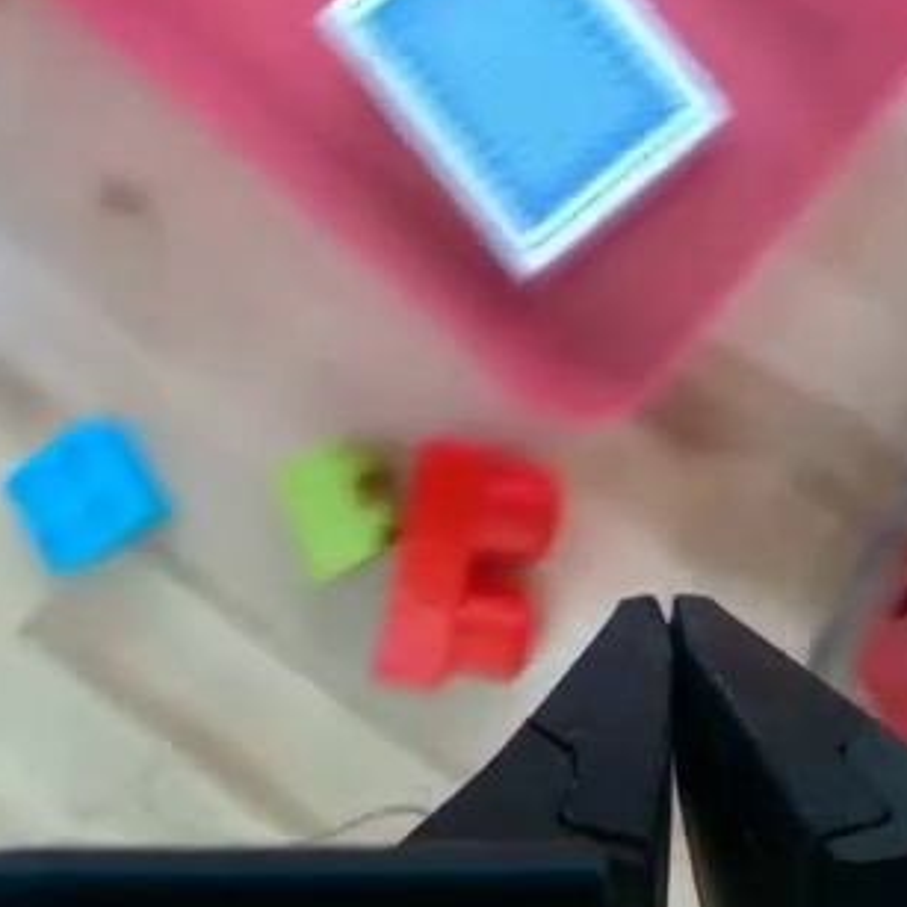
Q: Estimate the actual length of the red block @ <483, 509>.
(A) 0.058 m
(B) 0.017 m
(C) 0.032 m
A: A
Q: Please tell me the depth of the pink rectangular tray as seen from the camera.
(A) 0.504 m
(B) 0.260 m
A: B
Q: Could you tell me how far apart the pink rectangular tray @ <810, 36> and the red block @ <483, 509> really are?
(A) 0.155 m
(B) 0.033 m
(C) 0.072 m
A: A
